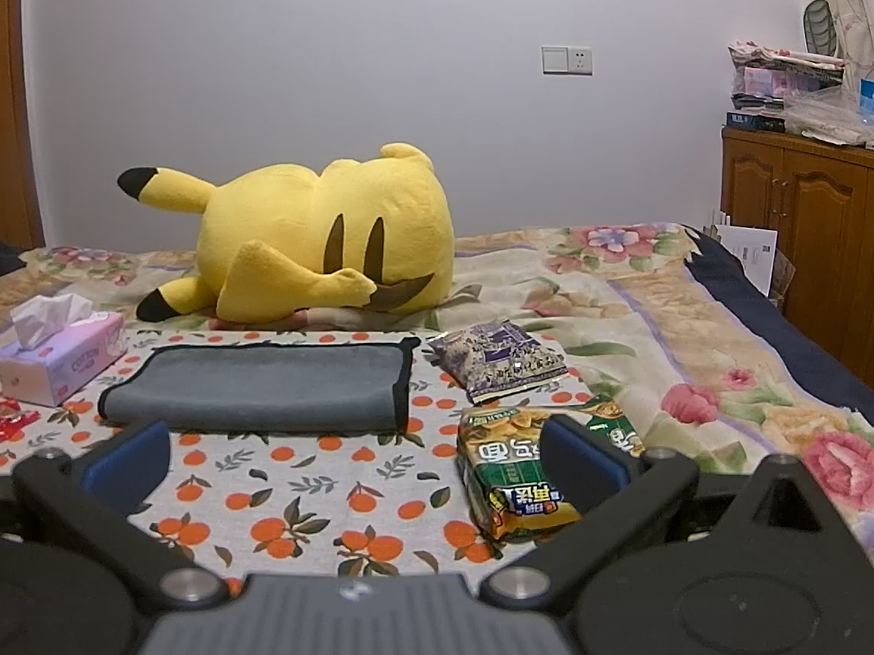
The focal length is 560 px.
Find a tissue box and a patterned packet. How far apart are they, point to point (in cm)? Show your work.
Tissue box: pixel (45, 374), depth ~ 52.0 cm
Patterned packet: pixel (496, 360), depth ~ 55.5 cm
Difference across the image ~ 46.8 cm
Depth difference = 55.5 - 52.0 = 3.5 cm
Distance = sqrt(difference across the image**2 + depth difference**2) = sqrt(46.8**2 + 3.5**2) = 46.9 cm
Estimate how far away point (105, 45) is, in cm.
175.2
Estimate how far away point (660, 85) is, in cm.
159.7
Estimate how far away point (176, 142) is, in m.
1.85
